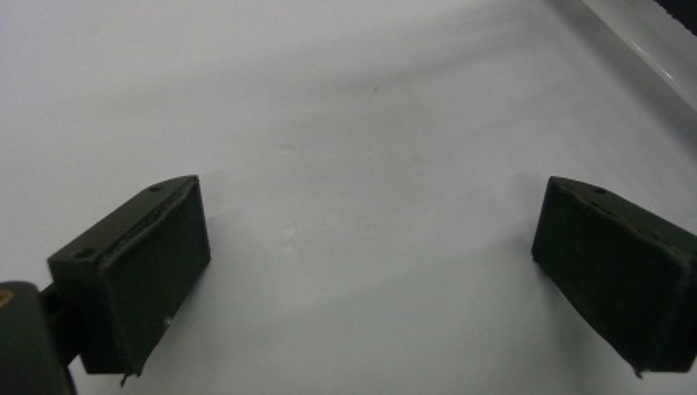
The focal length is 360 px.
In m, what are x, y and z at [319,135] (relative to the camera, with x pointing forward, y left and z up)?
(0.147, 0.012, 0.026)

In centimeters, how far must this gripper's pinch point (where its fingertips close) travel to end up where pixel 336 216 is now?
2.7

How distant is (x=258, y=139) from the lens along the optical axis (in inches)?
5.75

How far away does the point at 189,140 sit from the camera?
5.73 inches

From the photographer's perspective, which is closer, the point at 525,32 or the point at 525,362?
the point at 525,362

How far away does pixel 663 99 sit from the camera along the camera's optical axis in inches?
6.11

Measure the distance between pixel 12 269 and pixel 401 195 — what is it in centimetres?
13.6

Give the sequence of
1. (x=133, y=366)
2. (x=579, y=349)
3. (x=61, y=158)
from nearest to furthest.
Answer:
(x=133, y=366) < (x=579, y=349) < (x=61, y=158)

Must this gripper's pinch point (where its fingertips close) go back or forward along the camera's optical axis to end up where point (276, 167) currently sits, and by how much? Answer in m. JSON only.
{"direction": "forward", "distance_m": 0.030}

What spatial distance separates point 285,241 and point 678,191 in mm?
156

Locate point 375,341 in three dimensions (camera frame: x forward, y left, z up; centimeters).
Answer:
(11.9, -0.9, -4.8)

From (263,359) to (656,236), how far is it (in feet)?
0.358

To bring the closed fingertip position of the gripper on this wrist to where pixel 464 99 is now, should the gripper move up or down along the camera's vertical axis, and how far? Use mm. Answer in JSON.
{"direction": "up", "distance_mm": 45}

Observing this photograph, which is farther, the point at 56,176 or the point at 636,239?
the point at 56,176

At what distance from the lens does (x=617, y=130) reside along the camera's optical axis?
0.497ft

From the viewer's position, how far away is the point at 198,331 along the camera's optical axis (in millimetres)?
99

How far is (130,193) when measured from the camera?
0.404ft

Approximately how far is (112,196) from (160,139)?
0.032 metres

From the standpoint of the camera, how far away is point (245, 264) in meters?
0.119

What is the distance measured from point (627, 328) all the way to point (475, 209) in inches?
2.65

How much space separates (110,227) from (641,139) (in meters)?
0.192

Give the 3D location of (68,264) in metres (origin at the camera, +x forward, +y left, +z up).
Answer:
(0.062, 0.049, -0.012)

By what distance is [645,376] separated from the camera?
117 millimetres

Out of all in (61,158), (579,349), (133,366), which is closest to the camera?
(133,366)

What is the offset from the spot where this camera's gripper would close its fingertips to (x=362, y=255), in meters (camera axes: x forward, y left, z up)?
(0.017, 0.005, -0.019)

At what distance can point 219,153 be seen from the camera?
14.3 cm
